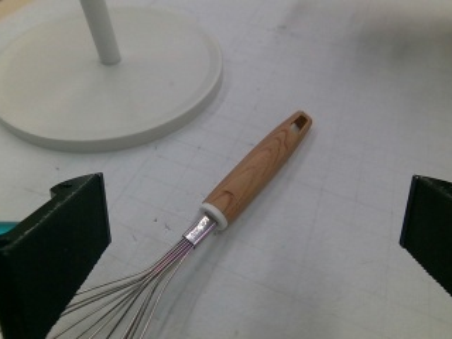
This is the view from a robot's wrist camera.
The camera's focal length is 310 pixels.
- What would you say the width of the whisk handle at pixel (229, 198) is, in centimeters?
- approx. 2.2 cm
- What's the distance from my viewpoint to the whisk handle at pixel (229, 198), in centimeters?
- approx. 18.6 cm
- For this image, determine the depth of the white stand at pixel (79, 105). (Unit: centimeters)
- approx. 24.7 cm
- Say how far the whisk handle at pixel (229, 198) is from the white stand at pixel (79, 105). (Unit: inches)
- approx. 6.0 in
